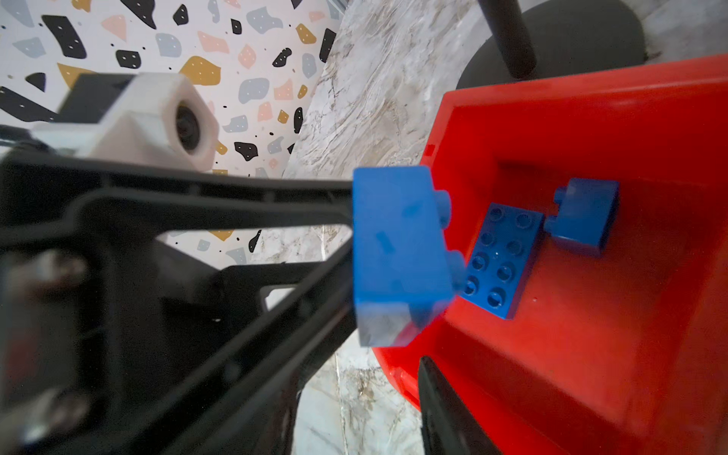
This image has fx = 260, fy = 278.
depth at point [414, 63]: 29.1 cm
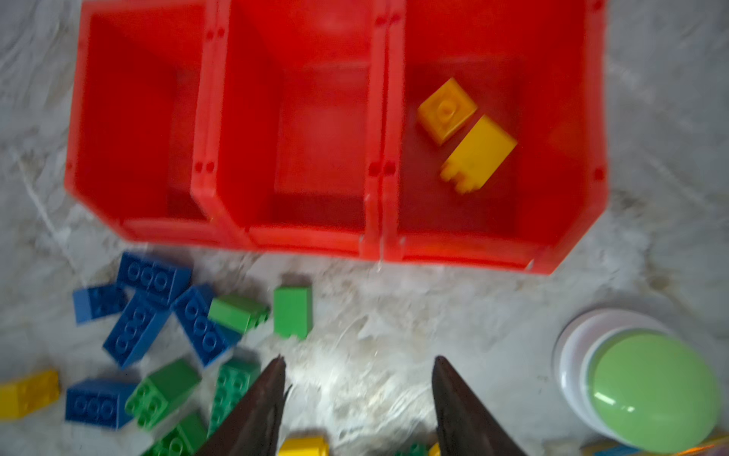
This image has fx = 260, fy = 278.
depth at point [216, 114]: 17.4 cm
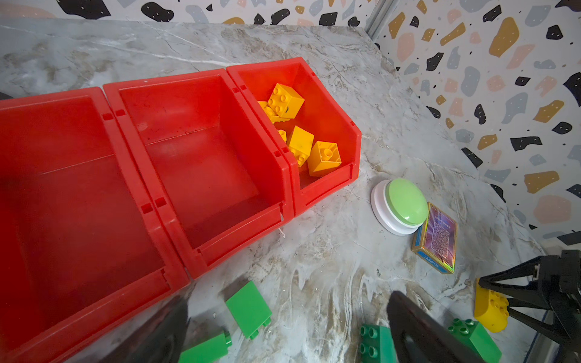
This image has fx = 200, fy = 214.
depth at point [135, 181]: 15.9 cm
